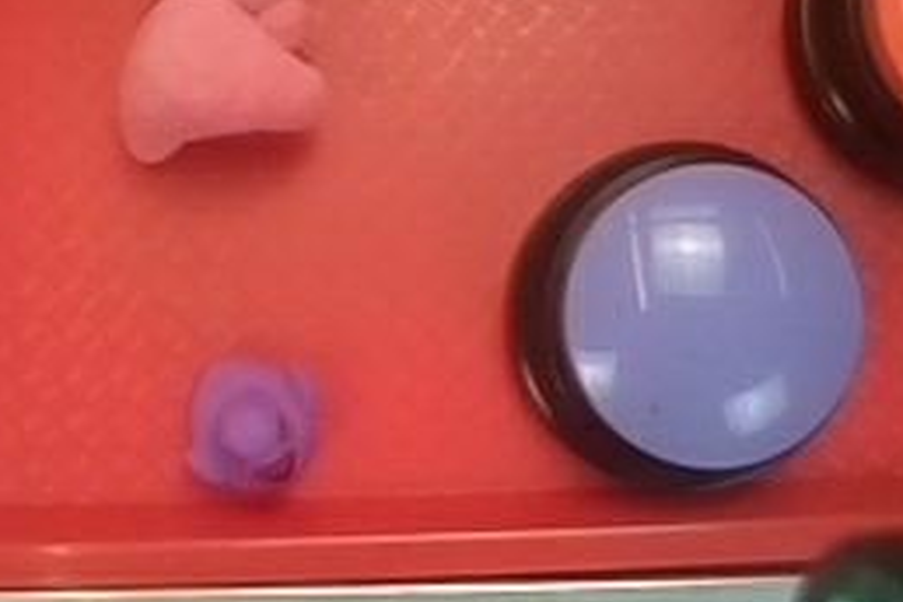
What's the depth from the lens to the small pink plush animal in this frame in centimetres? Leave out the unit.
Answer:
26.0
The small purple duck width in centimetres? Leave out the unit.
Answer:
3.1
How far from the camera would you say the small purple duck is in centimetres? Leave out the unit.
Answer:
26.6
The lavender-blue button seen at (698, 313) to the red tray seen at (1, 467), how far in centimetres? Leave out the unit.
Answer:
17.0
